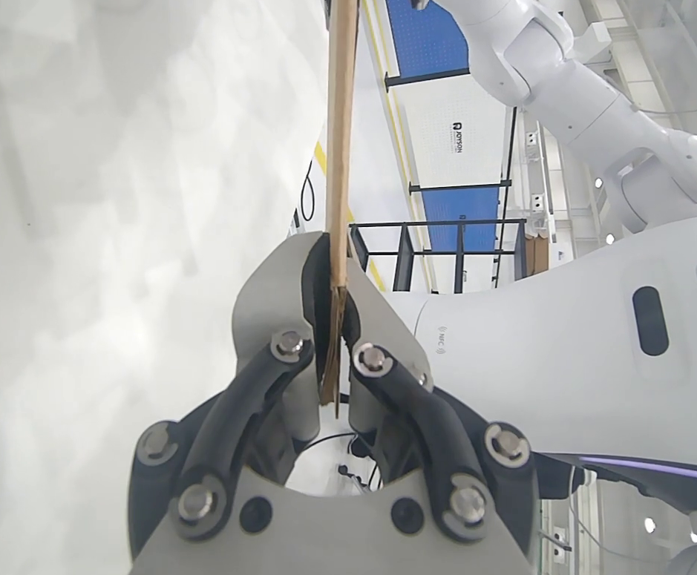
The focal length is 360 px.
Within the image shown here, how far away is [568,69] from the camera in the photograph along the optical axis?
40.1cm

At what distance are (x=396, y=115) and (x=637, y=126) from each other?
3.32 metres

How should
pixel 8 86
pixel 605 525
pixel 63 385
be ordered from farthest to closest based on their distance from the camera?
pixel 605 525 → pixel 63 385 → pixel 8 86

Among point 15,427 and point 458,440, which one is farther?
point 15,427

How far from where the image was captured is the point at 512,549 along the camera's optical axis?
5.6cm

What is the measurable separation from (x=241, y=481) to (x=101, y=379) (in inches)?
8.77

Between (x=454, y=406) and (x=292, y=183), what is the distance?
0.46 metres

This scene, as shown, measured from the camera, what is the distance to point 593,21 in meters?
4.53

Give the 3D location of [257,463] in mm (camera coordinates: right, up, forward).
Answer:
(-19, -37, 76)

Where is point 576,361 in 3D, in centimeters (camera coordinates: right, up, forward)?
(23.1, -7.5, 36.5)

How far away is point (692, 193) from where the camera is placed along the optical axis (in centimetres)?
41.5

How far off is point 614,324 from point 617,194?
0.25 m

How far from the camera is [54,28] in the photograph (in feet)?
0.60

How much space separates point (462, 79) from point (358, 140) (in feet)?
4.14

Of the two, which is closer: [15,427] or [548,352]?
[15,427]

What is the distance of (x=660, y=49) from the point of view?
13.583 ft

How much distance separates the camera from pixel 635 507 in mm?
3940

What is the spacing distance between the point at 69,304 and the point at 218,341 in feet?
0.51

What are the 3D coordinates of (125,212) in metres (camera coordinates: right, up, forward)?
(-0.159, 0.053, 0.243)

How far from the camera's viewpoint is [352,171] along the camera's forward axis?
2396 millimetres

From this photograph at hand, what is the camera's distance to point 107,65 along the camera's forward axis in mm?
217

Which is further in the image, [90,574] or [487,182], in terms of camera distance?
[487,182]

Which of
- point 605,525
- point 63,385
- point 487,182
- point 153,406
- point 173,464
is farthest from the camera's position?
point 605,525
